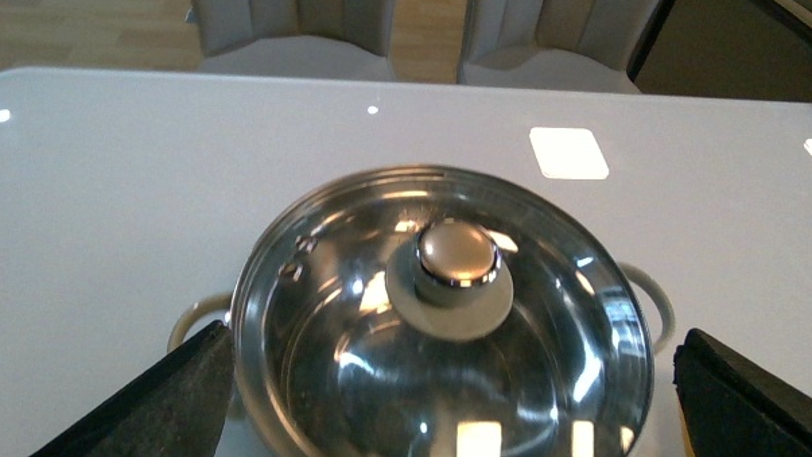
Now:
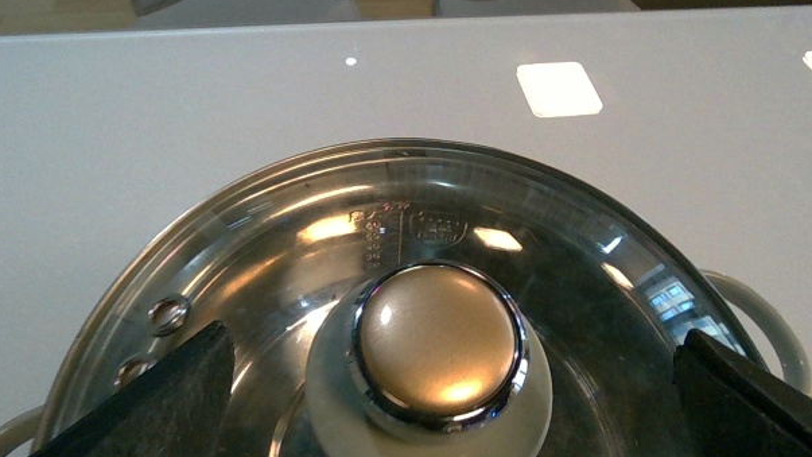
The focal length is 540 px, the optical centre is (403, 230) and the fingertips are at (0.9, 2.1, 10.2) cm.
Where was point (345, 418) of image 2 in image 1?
[405, 293]
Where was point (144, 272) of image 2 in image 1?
[285, 223]
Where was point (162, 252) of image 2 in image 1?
[294, 214]
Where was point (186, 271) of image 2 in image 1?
[309, 226]
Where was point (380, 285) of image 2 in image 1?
[426, 228]
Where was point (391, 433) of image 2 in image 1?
[428, 298]
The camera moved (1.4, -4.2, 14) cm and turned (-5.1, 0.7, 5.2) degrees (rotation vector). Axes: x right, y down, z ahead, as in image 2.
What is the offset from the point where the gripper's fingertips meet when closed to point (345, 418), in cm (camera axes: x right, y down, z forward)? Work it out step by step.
In image 1: (405, 293)
Lens distortion: small
Without the rotation = (405, 293) rotated by (5.1, -0.7, -5.2) degrees = (402, 245)
Disparity in y = 245 − 418 = -173 px
Pixels from centre = 245 − 230 = 15 px
Depth = (focal length × move down − pixels from centre × move ahead) ÷ disparity = (540 × (-4.2) − 15 × 14) ÷ (-173) = (-2268 − 210) ÷ (-173) = -2478 ÷ (-173) = 14.3 cm
Right of the camera = (x − centre x) × depth ÷ focal length = (345 − 403) × 14.3 ÷ 540 = -1.5 cm
Down from the camera = (y − centre y) × depth ÷ focal length = (418 − 230) × 14.3 ÷ 540 = 5.0 cm
From the fingertips = (right, down, depth) − fingertips = (-1.5, 5.0, 14.3) − (0.9, 2.1, 10.2) = (-2.4, 2.9, 4.1) cm
Would closing now pinch that exact spot? no
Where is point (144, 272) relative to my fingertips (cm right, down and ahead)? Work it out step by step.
In image 1: (285, 223)
Lens distortion: small
Without the rotation = (285, 223) rotated by (5.1, -0.7, -5.2) degrees = (275, 186)
Disparity in x = 275 − 144 = 131 px
Pixels from centre = 275 − 403 = -128 px
Depth = (focal length × move right − pixels from centre × move ahead) ÷ disparity = (540 × 1.4 − (-128) × 14) ÷ 131 = (756 − (-1792)) ÷ 131 = 2548 ÷ 131 = 19.5 cm
Right of the camera = (x − centre x) × depth ÷ focal length = (144 − 403) × 19.5 ÷ 540 = -9.4 cm
Down from the camera = (y − centre y) × depth ÷ focal length = (272 − 230) × 19.5 ÷ 540 = 1.5 cm
From the fingertips = (right, down, depth) − fingertips = (-9.4, 1.5, 19.5) − (0.9, 2.1, 10.2) = (-10.3, -0.6, 9.3) cm
Would closing now pinch that exact spot? no
